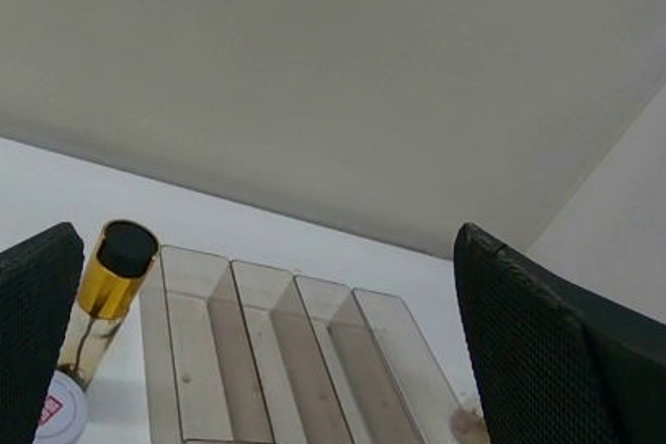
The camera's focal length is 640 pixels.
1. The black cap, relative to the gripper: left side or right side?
left
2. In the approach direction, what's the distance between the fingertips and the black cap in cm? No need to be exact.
14 centimeters
